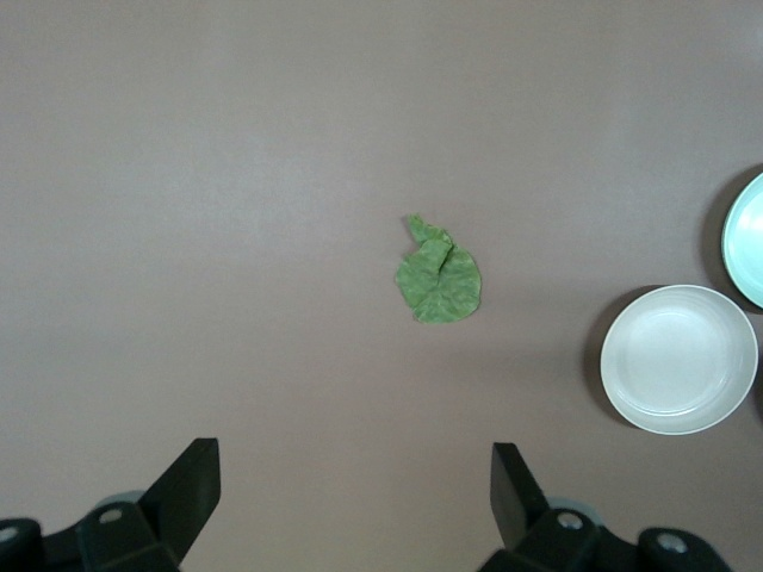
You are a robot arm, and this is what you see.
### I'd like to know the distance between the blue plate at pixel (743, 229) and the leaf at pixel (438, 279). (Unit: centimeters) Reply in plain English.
From the blue plate at pixel (743, 229) to the leaf at pixel (438, 279) it is 38.9 cm.

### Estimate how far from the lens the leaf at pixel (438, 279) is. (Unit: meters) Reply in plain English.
The camera sees the leaf at pixel (438, 279) at a depth of 0.606 m.

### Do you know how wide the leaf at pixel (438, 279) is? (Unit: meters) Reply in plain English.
The span of the leaf at pixel (438, 279) from edge to edge is 0.106 m.

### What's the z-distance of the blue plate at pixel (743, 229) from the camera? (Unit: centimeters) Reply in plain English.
The blue plate at pixel (743, 229) has a depth from the camera of 57.8 cm.

